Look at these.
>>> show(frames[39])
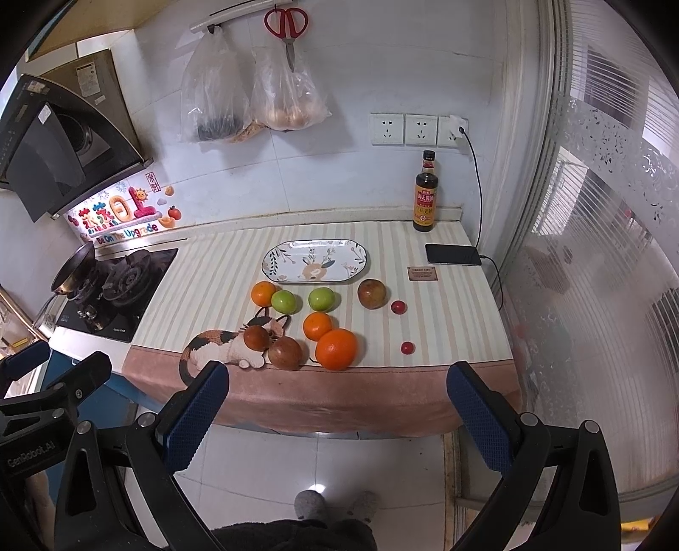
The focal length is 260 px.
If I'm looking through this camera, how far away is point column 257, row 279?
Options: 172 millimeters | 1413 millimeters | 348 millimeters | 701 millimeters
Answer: 701 millimeters
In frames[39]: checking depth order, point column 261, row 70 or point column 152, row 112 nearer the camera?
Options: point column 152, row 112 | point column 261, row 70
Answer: point column 261, row 70
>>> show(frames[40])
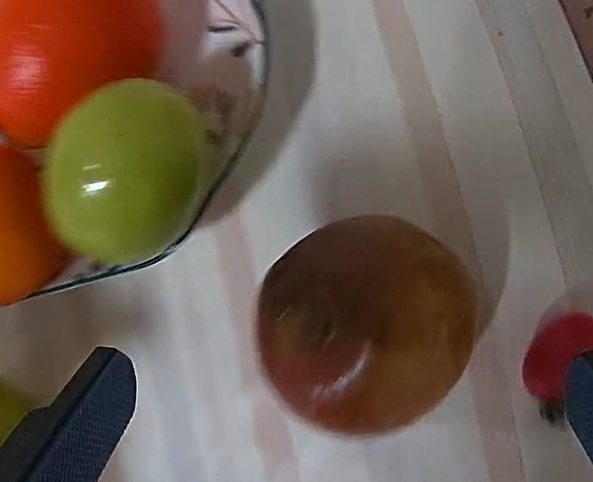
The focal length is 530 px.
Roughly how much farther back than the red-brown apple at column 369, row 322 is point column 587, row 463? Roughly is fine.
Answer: 23 millimeters
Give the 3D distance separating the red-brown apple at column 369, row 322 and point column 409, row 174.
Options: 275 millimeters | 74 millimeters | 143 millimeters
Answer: 74 millimeters
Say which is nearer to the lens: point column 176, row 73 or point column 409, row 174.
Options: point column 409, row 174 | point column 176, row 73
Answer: point column 409, row 174
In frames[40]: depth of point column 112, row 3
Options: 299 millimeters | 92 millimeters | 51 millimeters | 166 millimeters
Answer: 166 millimeters
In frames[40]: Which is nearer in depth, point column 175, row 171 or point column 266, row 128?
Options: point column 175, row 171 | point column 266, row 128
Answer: point column 175, row 171
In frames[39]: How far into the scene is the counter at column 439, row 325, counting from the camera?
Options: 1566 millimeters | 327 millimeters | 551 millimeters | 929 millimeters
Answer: 551 millimeters
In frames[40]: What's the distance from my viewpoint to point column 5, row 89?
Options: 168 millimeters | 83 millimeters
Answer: 168 millimeters
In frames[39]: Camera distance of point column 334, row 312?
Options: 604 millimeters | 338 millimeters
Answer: 604 millimeters
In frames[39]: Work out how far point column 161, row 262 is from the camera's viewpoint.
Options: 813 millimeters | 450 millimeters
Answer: 813 millimeters
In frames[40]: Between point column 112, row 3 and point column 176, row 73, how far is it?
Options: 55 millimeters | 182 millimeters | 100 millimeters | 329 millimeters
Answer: 55 millimeters
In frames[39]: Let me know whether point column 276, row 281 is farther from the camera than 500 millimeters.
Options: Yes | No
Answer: Yes
